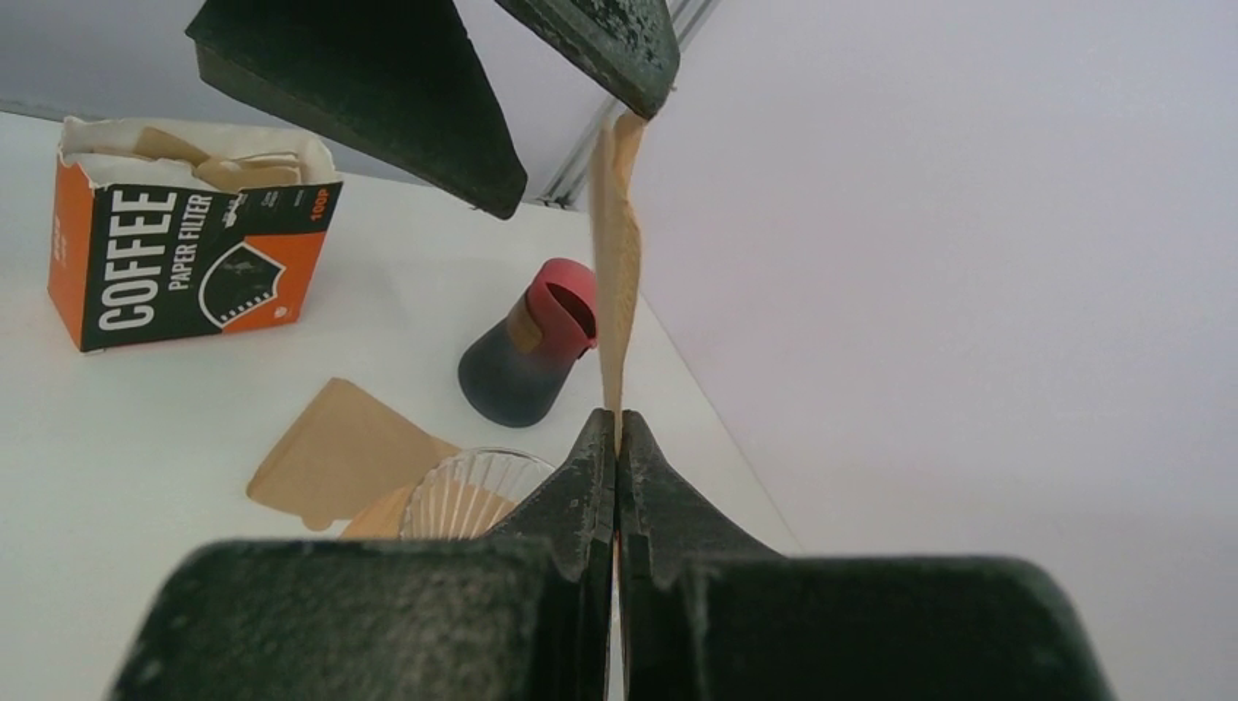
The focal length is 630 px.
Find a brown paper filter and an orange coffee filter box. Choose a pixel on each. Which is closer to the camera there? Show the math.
Brown paper filter: at (349, 453), depth ≈ 43.8 cm
Orange coffee filter box: at (194, 203), depth ≈ 33.9 cm
Compare the depths: 33.9 < 43.8
Closer: orange coffee filter box
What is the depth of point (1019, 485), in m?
0.55
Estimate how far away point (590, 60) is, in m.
0.10
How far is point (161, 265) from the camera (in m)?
0.36
